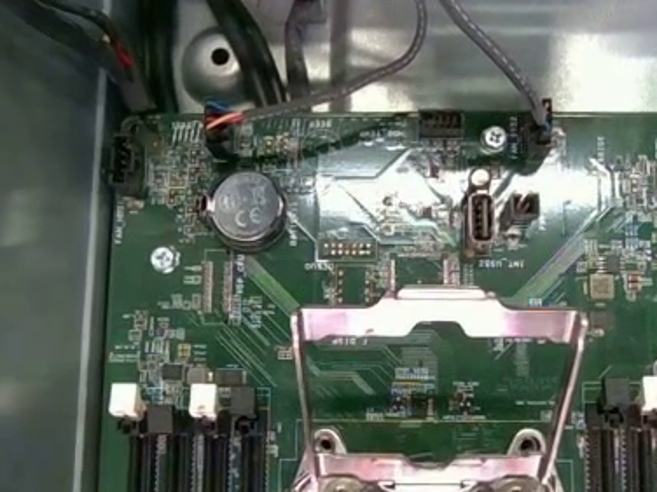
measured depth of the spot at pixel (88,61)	20.2 centimetres
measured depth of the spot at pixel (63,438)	18.0 centimetres
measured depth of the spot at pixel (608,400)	16.4 centimetres
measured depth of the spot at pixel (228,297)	19.8 centimetres
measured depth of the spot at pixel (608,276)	18.7 centimetres
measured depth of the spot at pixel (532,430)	18.1 centimetres
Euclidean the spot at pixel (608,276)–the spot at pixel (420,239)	5.4 centimetres
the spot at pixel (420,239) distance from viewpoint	19.7 centimetres
